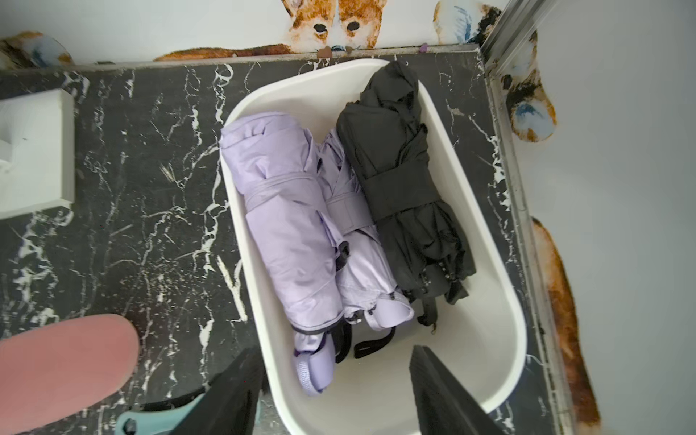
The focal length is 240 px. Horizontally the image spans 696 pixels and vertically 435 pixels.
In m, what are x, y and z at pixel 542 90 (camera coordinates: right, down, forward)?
(0.275, -0.163, 0.326)

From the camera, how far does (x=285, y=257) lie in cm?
16.2

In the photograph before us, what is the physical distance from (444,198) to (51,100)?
0.51 m

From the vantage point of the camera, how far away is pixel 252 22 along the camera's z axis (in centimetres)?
34.1

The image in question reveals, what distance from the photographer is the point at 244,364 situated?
0.269 ft

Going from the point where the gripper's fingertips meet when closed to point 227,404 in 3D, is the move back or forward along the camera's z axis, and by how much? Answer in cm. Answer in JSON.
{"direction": "back", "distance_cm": 3.0}

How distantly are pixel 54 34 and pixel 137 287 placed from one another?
351 millimetres

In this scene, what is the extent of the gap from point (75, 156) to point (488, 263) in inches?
19.53

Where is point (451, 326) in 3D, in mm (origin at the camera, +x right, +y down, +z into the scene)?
(100, 87, 215)

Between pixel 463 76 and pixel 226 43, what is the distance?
1.163 ft

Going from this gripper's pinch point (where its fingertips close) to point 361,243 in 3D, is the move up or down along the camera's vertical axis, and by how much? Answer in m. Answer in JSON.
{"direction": "up", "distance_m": 0.033}

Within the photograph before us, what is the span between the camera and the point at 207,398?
6.9 cm

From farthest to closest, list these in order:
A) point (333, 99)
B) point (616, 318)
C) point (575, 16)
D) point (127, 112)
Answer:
1. point (127, 112)
2. point (575, 16)
3. point (616, 318)
4. point (333, 99)

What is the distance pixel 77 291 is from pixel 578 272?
605 millimetres

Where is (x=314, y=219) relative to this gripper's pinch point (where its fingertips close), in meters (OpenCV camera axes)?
(-0.017, -0.052, 0.072)

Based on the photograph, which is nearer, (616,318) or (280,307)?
(280,307)

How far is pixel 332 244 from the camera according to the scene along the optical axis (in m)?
0.18

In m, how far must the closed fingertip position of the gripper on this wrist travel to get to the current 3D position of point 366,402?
0.12

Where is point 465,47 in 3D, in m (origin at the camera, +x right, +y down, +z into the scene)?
(0.197, -0.249, 0.375)

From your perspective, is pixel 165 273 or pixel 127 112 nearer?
pixel 165 273

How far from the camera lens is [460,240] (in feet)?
0.58

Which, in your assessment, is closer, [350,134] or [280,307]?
[280,307]

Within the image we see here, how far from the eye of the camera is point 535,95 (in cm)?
33.7

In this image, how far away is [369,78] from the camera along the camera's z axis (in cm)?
20.9

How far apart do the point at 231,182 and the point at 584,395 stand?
445 mm

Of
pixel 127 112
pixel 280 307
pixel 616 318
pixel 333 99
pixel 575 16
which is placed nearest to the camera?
pixel 280 307

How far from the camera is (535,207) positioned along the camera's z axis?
34.6cm
